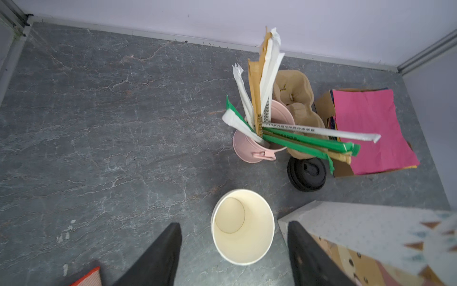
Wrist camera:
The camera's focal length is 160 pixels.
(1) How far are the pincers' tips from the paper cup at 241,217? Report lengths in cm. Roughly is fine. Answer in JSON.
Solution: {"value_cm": 24}
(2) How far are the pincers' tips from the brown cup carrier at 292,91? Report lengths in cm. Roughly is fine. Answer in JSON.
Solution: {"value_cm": 41}
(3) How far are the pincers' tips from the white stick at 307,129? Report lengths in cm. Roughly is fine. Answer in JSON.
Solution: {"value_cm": 23}
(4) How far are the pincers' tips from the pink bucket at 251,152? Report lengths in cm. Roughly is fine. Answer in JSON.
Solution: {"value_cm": 22}
